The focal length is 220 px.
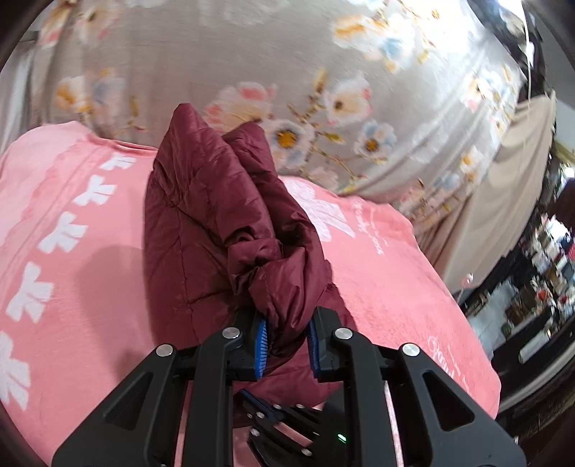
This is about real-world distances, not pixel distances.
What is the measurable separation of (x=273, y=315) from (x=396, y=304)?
50.2 centimetres

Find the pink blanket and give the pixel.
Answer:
[60,251]

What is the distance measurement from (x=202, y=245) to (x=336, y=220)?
1.997 feet

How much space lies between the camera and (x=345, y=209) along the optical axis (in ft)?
2.607

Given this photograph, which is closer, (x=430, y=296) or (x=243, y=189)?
(x=243, y=189)

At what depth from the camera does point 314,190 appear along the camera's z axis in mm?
771

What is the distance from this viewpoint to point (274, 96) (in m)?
0.512

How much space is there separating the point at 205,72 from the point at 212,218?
520mm

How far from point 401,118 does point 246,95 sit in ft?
1.703

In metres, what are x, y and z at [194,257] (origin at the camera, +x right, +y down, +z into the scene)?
(-0.055, 0.014, 0.123)

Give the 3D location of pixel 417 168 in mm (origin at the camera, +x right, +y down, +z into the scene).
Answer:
(531, -267, 760)

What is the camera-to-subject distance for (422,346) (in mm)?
387

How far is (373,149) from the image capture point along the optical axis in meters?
0.709

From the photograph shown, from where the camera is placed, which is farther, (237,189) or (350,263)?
(350,263)

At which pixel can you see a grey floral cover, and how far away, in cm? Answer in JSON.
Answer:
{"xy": [323, 89], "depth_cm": 52.1}

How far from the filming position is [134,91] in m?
0.393

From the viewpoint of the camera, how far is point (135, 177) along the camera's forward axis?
1.489ft

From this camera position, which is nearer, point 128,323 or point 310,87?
point 128,323

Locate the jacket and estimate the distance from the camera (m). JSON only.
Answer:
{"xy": [223, 230], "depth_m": 0.107}

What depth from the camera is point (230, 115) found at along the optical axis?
52.6cm
